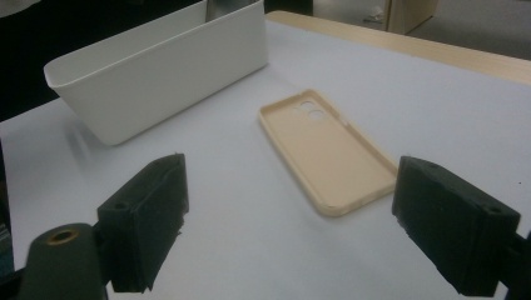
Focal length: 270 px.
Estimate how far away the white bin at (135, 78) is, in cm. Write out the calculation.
Actual size ≈ 25.7 cm
Opposite edges: (70, 107), (265, 31)
Size in pixels = √((265 - 70)² + (107 - 31)²) = 209 px
Distance from the camera = focal length × actual size / size in pixels = 270 × 25.7 / 209 = 33.2 cm
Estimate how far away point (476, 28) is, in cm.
175.1
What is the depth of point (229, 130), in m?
0.323
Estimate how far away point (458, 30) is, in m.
1.771
